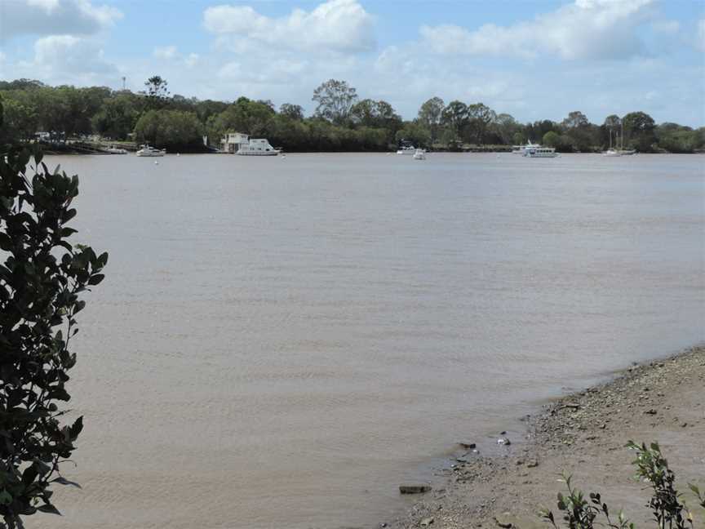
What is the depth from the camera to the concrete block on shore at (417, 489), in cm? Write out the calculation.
Opposite edges: (398, 489), (431, 489)
Real size across the view ≈ 33.1 cm
Size in the image = 431 - 398 = 33 px
Focal length ≈ 820 px
Distance from the camera = focal length * real size / size in the image = 820 * 33.1 / 33 = 822.5 cm
